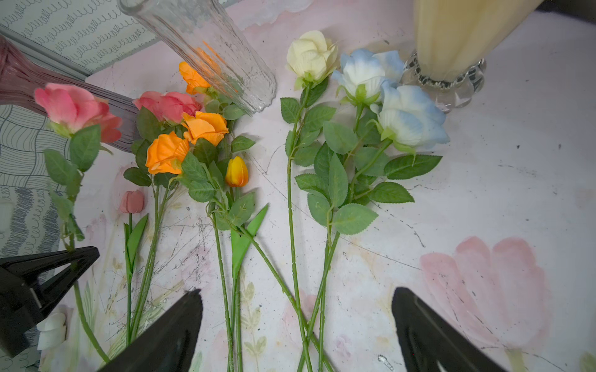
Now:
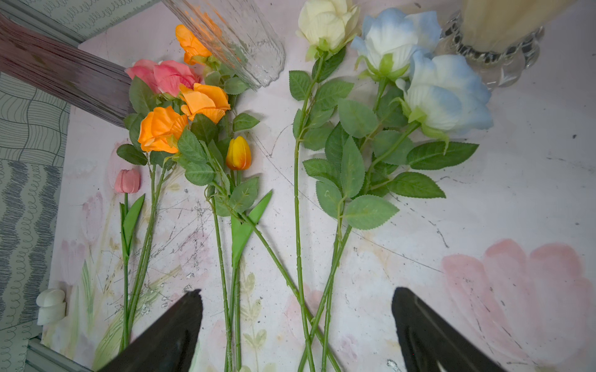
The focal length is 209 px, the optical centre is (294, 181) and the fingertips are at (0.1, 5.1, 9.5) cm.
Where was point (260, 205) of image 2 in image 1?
[257, 218]
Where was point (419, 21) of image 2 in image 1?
[385, 58]
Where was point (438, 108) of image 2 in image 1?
[404, 127]
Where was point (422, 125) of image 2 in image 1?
[393, 141]
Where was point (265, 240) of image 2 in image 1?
[262, 251]
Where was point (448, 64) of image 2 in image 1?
[409, 93]
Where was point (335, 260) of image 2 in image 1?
[326, 264]
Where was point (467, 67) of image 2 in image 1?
[424, 94]
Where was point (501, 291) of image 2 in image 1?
[472, 283]
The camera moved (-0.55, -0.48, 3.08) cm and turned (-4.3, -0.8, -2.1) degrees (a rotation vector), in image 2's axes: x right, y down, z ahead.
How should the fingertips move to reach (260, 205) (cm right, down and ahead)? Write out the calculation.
Same point in image 1: (257, 218)
Lens distortion: small
Corrected for the turn = (257, 218) rotated by (4.3, 0.8, 2.1) degrees = (259, 201)
Parallax in y = 201 - 205 = -4 px, too small to triangulate
Depth ≈ 28.9 cm
Right of the camera ≈ -4.7 cm
Down from the camera ≈ 3.0 cm
Offset = (right, down, depth) - fingertips = (-4.7, 3.0, 28.9) - (0.1, 5.1, 9.5) = (-4.8, -2.1, 19.4) cm
Would closing now pinch that exact spot? no
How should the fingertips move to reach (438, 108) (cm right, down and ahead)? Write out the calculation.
Same point in image 1: (404, 127)
Lens distortion: small
Corrected for the turn = (404, 127) rotated by (4.3, 0.8, 2.1) degrees = (412, 114)
Parallax in x = 412 - 438 = -26 px
Pixels from centre = 412 - 294 = 118 px
Depth = (focal length * move right - pixels from centre * move ahead) / parallax = (209 * (-0.55) - 118 * 3.08) / (-26) = (-114.95 - 363.44) / (-26) = -478.39 / (-26) = 18.4 cm
Right of the camera ≈ 12.7 cm
Down from the camera ≈ -6.0 cm
Offset = (right, down, depth) - fingertips = (12.7, -6.0, 18.4) - (0.1, 5.1, 9.5) = (12.6, -11.1, 8.9) cm
Would closing now pinch that exact spot? no
